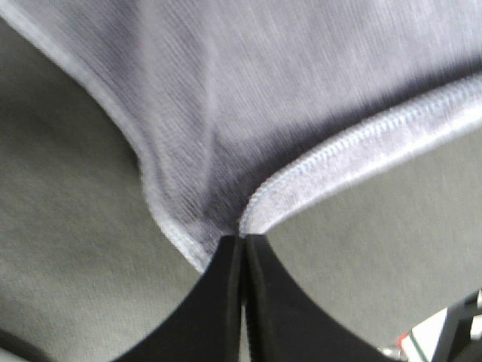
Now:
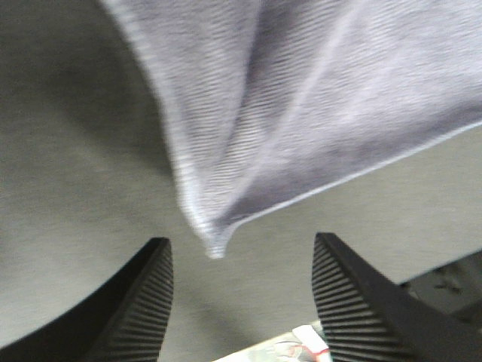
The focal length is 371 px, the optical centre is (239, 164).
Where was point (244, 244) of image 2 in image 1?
hidden
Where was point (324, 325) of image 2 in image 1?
on the gripper
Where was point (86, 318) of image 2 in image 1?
on the gripper
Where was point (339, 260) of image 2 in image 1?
on the gripper
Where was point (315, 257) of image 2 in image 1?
on the gripper
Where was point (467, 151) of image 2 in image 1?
out of view
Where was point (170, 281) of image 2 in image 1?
on the gripper
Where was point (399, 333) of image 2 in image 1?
on the gripper
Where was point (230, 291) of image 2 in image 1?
hidden
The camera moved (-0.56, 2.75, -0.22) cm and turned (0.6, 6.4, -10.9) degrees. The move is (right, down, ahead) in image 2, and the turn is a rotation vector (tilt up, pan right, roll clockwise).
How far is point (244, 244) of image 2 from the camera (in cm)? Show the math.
Match in image 1: hidden, so can't triangulate
Depth by eye ≈ 20.1 cm
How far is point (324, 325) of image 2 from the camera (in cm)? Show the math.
Match in image 1: it moves with the camera, so can't triangulate
Depth by eye ≈ 10.9 cm
